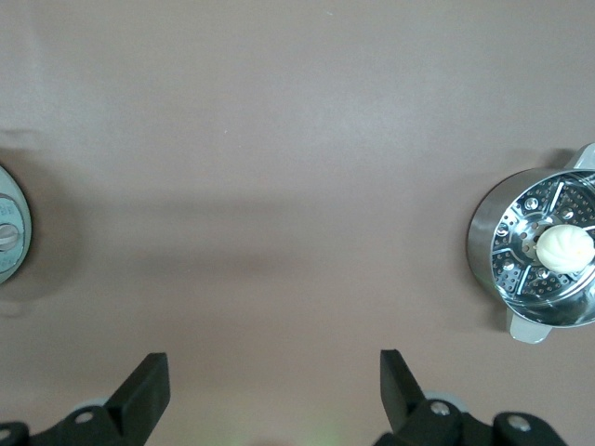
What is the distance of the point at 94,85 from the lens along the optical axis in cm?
55.7

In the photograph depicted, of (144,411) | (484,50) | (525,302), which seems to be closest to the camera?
(144,411)

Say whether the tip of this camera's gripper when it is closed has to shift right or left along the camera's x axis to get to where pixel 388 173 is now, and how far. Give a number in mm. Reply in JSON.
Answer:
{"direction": "right", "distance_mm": 151}

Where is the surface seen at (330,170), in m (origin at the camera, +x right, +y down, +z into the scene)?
(0.049, -0.086, 0.574)

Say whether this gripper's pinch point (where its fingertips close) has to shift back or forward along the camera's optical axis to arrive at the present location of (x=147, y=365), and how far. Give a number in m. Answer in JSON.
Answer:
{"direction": "back", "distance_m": 0.025}

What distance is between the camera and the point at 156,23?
53.9 cm

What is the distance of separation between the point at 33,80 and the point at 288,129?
40.6 centimetres

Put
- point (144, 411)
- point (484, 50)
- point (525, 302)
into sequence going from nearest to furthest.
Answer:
1. point (144, 411)
2. point (484, 50)
3. point (525, 302)

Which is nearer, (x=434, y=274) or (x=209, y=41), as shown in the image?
(x=209, y=41)

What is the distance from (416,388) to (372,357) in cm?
55.5

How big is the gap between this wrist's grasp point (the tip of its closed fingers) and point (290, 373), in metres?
0.522

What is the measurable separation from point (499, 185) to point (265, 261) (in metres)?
0.396

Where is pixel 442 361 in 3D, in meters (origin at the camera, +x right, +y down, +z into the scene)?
(0.252, 0.244, 0.633)

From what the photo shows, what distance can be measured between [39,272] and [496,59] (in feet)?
2.693

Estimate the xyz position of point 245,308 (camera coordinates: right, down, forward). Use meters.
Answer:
(-0.093, 0.144, 0.620)

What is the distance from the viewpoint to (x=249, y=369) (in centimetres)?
64.2

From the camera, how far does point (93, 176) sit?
58.3cm

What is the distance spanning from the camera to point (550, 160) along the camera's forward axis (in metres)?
0.564

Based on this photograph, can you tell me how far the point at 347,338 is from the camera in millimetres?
628

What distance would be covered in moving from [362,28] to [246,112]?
21.4cm

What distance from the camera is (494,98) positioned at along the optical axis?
549mm

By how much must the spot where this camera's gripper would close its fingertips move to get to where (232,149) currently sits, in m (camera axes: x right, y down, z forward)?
(-0.095, -0.179, 0.408)

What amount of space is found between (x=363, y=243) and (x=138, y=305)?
402 mm

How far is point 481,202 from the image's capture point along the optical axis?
0.578 m

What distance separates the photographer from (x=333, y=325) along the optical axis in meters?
0.623

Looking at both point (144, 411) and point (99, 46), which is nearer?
point (144, 411)

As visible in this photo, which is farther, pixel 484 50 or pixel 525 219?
pixel 525 219
